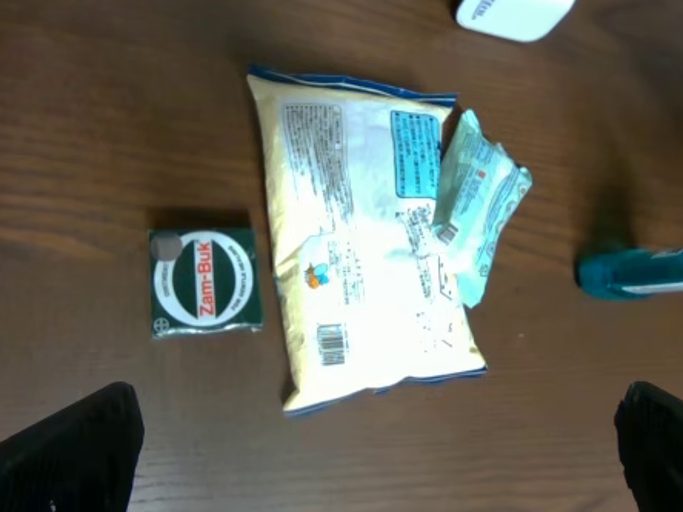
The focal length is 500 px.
Input: Are my fingertips within 50 cm of the small green square Zam-Buk tin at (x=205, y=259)?
a. No
b. Yes
Output: b. Yes
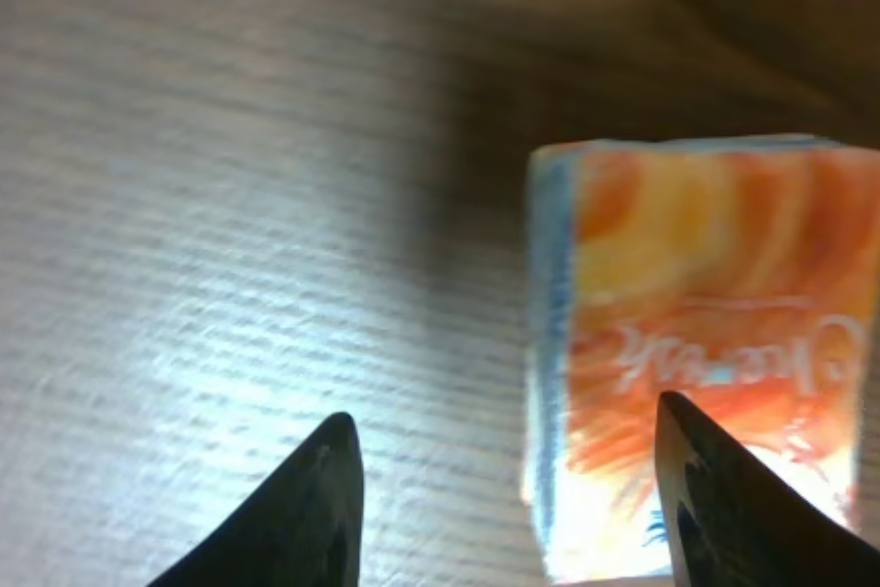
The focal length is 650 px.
Input: Are my fingertips within 3 cm of the crinkled orange-and-white plastic packet?
a. No
b. Yes
Output: a. No
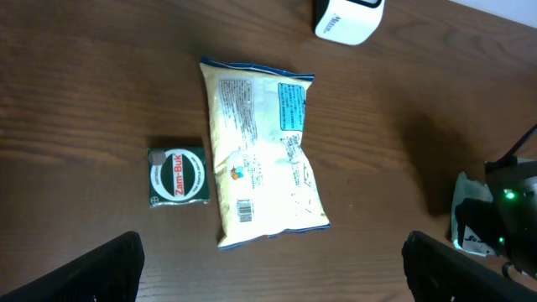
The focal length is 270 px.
Input: Are my fingertips within 39 cm of the small green square Zam-Buk tin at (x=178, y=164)?
a. No
b. Yes
Output: b. Yes
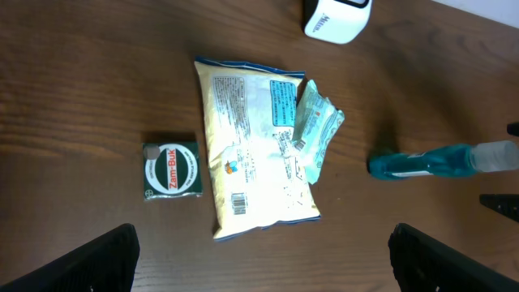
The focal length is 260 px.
Input: Are my fingertips within 30 cm of the small green square Zam-Buk tin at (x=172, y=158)?
a. Yes
b. No
Output: a. Yes
